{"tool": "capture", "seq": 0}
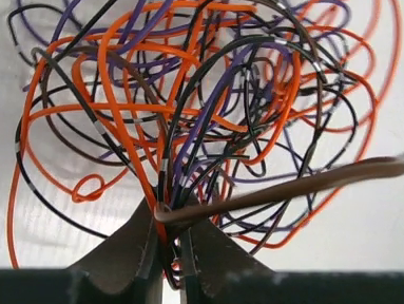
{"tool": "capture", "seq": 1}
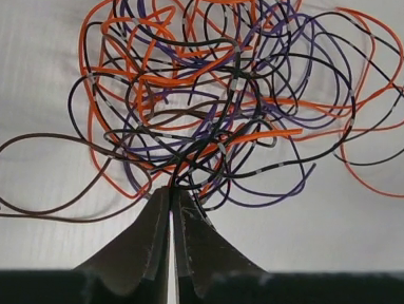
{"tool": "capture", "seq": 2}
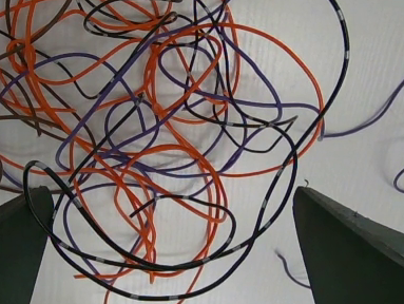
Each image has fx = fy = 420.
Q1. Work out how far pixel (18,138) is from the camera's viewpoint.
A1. Pixel (18,138) sits about 21.8 centimeters away.

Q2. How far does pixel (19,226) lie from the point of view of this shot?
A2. 11.7 centimeters.

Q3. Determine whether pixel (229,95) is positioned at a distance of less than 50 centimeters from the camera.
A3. Yes.

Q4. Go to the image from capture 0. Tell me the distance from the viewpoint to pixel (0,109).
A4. I'd say 15.8 centimeters.

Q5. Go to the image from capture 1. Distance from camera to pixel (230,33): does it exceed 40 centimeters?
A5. No.

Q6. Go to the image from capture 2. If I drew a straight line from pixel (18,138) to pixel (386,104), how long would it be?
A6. Straight line: 22.5 centimeters.

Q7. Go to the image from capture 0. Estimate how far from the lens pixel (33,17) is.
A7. The depth is 15.5 centimeters.

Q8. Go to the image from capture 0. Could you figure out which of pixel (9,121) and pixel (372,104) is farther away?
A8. I think pixel (372,104).

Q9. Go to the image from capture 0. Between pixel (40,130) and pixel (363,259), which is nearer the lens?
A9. Pixel (40,130) is in front.

